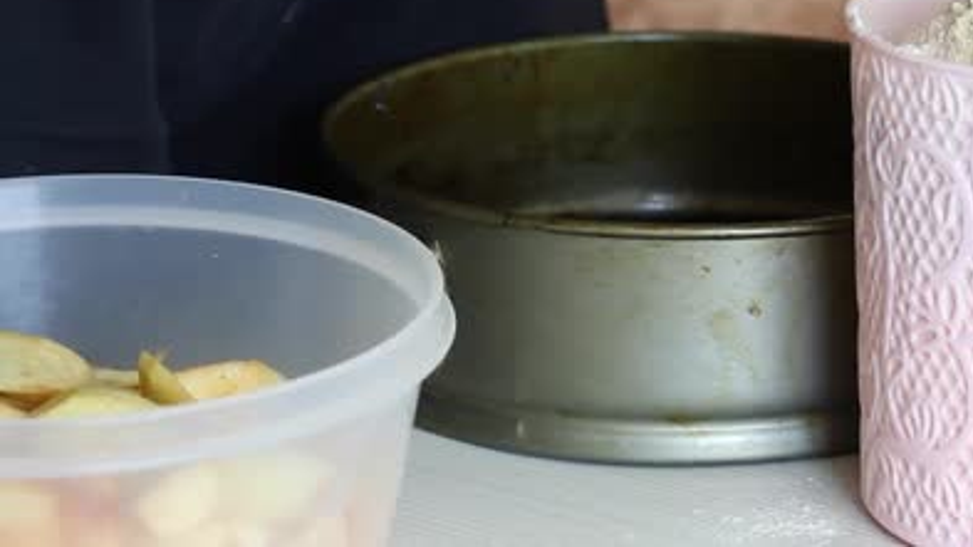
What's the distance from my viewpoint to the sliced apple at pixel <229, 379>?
92.6 centimeters from the camera.

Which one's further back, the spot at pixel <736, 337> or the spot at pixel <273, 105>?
The spot at pixel <273, 105> is more distant.

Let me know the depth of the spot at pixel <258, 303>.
Looks like 99.0 centimeters.

